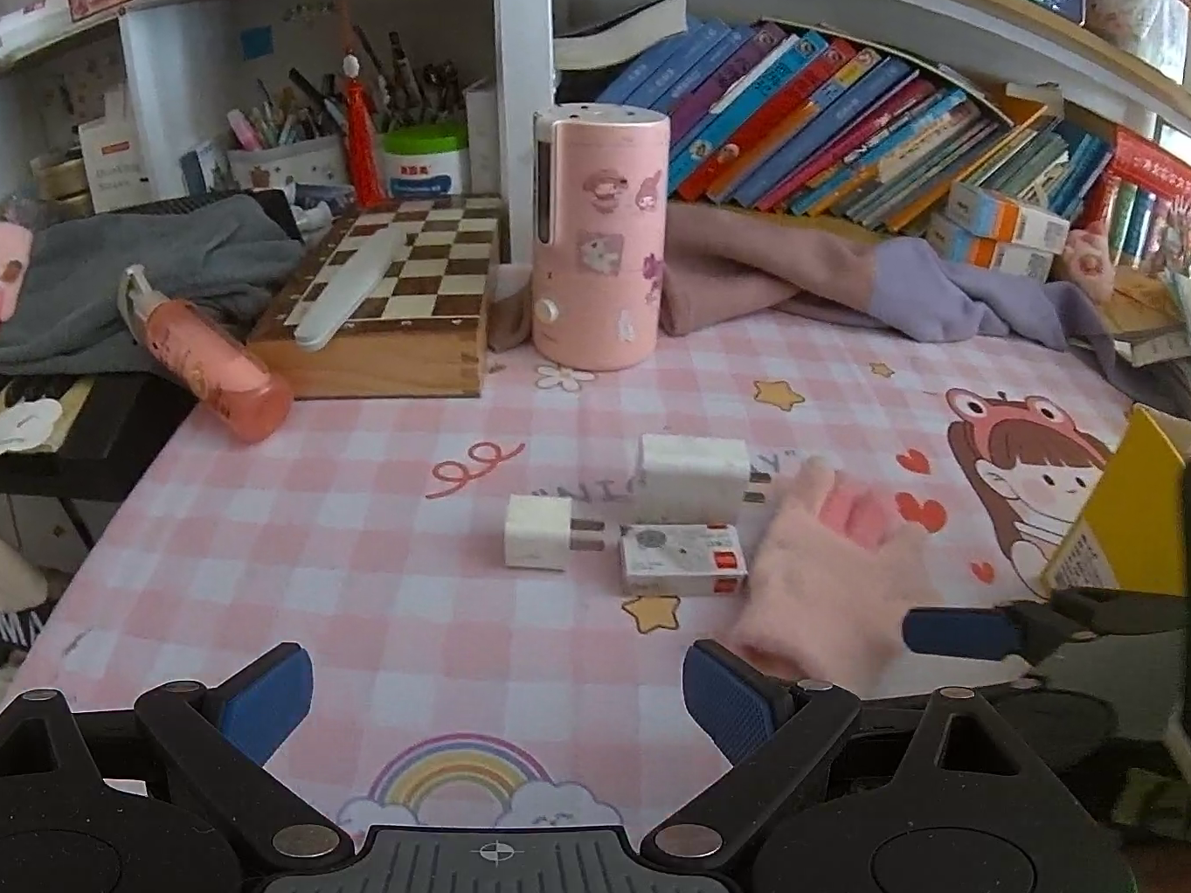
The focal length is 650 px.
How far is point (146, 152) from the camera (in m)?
0.559
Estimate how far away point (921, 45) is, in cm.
48.7
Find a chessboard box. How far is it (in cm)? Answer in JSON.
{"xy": [393, 301], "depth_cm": 39.6}
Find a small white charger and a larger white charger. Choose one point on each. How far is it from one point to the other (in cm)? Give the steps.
Small white charger: pixel (542, 534), depth ≈ 28.0 cm
Larger white charger: pixel (695, 473), depth ≈ 28.1 cm
Offset in the image plane ≈ 7.3 cm
Depth offset = 28.1 - 28.0 = 0.1 cm
Total distance = √(offset in the image plane² + depth offset²) = √(7.3² + 0.1²) = 7.3 cm
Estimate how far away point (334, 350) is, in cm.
37.2
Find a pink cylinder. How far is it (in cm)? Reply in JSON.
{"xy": [598, 239], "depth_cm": 35.3}
